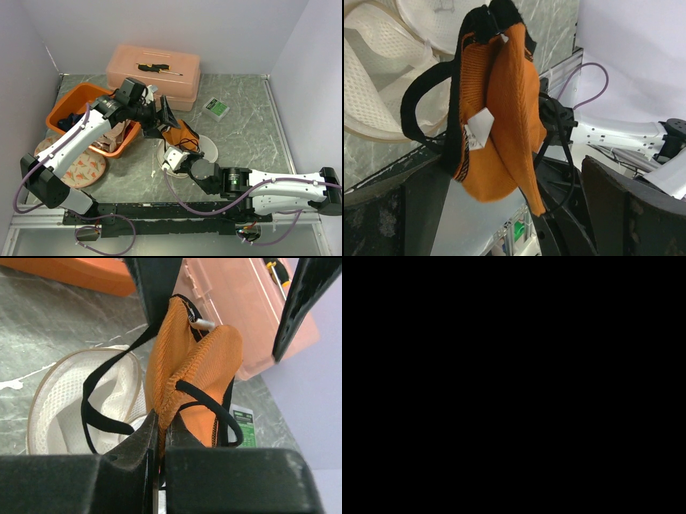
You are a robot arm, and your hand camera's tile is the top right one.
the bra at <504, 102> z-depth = 12.8 centimetres.
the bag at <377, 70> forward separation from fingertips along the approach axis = 16.7 centimetres.
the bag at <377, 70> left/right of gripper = Left.
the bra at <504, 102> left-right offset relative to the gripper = Left: 0.5 centimetres.
